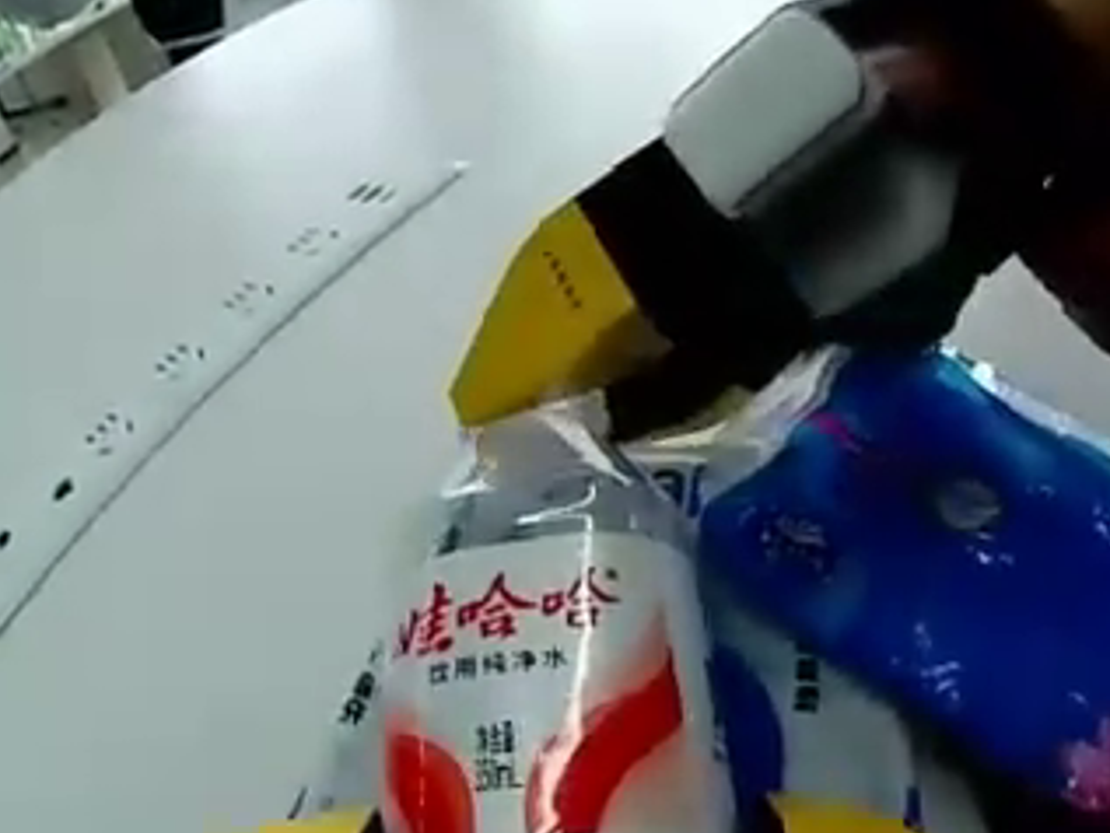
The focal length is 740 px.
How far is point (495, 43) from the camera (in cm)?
46.3
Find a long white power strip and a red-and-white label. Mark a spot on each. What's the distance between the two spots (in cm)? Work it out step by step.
Long white power strip: pixel (29, 537), depth ~ 23.0 cm
Red-and-white label: pixel (547, 659), depth ~ 9.8 cm
Offset in the image plane ~ 19.6 cm
Depth offset = 23.0 - 9.8 = 13.2 cm
Straight-line distance = sqrt(offset in the image plane**2 + depth offset**2) = sqrt(19.6**2 + 13.2**2) = 23.6 cm
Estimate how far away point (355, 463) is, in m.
0.222
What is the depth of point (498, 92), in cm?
39.2
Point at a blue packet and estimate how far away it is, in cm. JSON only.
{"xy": [1108, 624], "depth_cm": 11.4}
